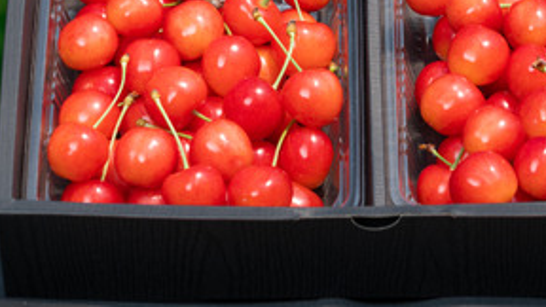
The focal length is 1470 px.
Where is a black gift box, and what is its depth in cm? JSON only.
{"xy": [370, 129], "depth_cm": 50.0}
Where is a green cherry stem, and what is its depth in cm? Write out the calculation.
Location: (171, 127)
Endpoints: (154, 90), (188, 167)
Apparent span = sqrt((188 - 154)**2 + (167 - 90)**2) = 84 px
Actual span ~ 2.9 cm
Distance from the camera = focal length * actual span / apparent span = 1470 * 2.9 / 84 = 50.8 cm
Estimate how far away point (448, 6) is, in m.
0.538
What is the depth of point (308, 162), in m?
0.502
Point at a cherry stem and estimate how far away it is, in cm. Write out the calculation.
Location: (116, 131)
Endpoints: (101, 180), (131, 93)
Apparent span = sqrt((131 - 101)**2 + (180 - 93)**2) = 92 px
Actual span ~ 3.2 cm
Distance from the camera = focal length * actual span / apparent span = 1470 * 3.2 / 92 = 51.1 cm
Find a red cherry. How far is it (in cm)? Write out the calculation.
Location: (484, 179)
Endpoints: (450, 182), (516, 177)
Apparent span = sqrt((516 - 450)**2 + (182 - 177)**2) = 66 px
Actual span ~ 2.2 cm
Distance from the camera = focal length * actual span / apparent span = 1470 * 2.2 / 66 = 49.0 cm
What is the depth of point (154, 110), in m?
0.510
